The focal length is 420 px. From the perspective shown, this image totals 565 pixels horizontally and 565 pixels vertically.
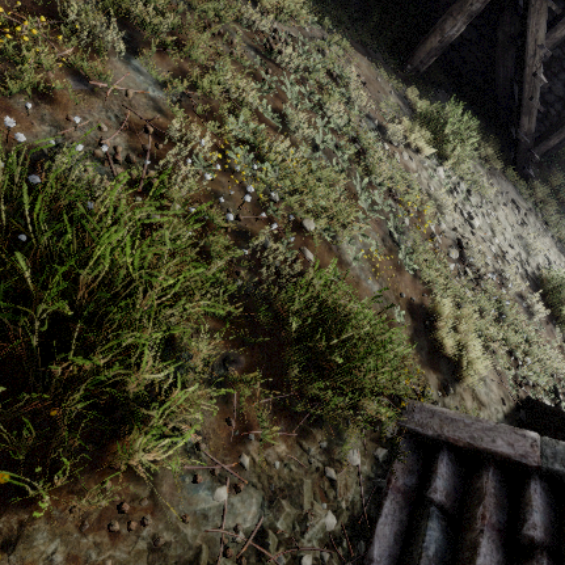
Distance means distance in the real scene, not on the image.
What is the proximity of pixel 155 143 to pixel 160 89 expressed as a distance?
702 mm

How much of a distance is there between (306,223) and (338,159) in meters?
1.45

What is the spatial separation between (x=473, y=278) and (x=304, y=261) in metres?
3.09

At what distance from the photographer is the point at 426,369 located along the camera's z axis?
4.04 metres

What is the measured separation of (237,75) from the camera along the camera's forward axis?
4.46m

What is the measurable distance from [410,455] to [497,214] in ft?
19.3

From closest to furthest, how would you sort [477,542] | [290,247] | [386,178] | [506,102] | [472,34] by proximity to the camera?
[477,542]
[290,247]
[386,178]
[472,34]
[506,102]

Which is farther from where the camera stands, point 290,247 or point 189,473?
point 290,247

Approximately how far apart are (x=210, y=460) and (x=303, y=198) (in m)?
2.69

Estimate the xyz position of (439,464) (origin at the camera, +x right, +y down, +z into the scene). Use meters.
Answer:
(1.22, 1.41, 3.10)

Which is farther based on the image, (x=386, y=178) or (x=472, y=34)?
(x=472, y=34)

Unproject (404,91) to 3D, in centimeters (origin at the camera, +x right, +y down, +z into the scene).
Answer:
(225, -347, 783)

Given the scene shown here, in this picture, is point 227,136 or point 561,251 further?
point 561,251

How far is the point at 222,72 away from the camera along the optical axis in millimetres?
4259

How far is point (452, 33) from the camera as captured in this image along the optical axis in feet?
25.7

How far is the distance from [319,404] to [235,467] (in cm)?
84

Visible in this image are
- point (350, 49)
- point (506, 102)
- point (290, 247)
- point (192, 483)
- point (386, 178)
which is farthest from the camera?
point (506, 102)

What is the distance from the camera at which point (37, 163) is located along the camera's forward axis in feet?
8.36

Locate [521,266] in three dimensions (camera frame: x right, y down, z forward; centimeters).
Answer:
(407, -25, 704)

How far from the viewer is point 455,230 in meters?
6.05

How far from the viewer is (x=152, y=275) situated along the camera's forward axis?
8.29 feet

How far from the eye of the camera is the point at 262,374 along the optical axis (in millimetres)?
2899

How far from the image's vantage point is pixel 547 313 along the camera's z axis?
641 cm
